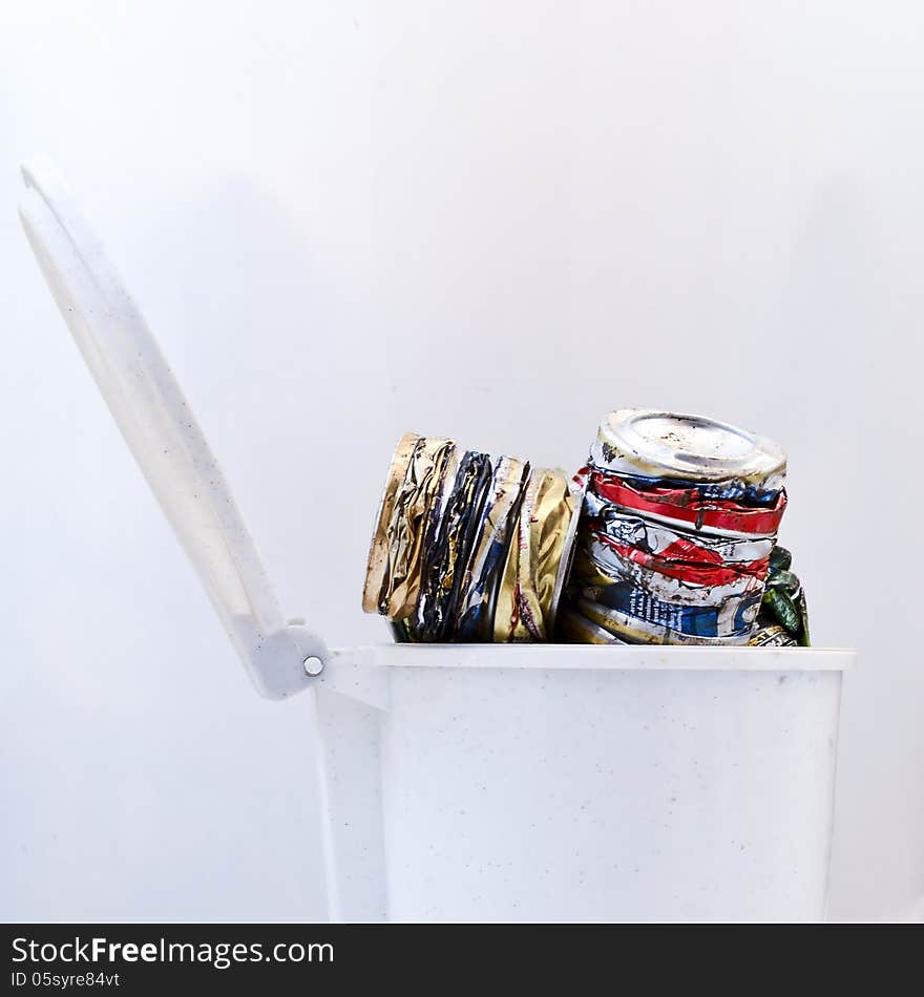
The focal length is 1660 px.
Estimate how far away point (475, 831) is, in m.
0.615
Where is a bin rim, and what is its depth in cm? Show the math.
Position in the image: (609, 656)
Edge pixels: (332, 656), (853, 660)
Apparent size = sqrt((853 - 332)^2 + (660 - 656)^2) = 521 px
Physical size: about 19.0 cm
Distance from the camera = focal length * physical size / apparent size = 1660 * 19.0 / 521 = 60.5 cm
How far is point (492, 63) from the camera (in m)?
0.834
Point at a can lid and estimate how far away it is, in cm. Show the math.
Position in the image: (685, 448)
Edge pixels: (596, 438), (785, 463)
Apparent size = sqrt((785 - 596)^2 + (463 - 438)^2) = 191 px
Physical size: about 7.3 cm
Distance from the camera = focal length * physical size / apparent size = 1660 * 7.3 / 191 = 63.4 cm
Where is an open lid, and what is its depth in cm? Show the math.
Position in the image: (166, 436)
Edge pixels: (23, 167), (292, 692)
Apparent size = sqrt((292 - 23)^2 + (692 - 167)^2) = 590 px
Physical size: about 20.7 cm
Distance from the camera = focal length * physical size / apparent size = 1660 * 20.7 / 590 = 58.2 cm
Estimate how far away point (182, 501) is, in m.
0.598
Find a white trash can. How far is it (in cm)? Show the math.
Position in the image: (492, 715)
Edge pixels: (20, 211), (820, 916)
Apparent size = sqrt((820 - 20)^2 + (916 - 211)^2) = 1066 px
Physical size: about 39.3 cm
Distance from the camera = focal length * physical size / apparent size = 1660 * 39.3 / 1066 = 61.2 cm
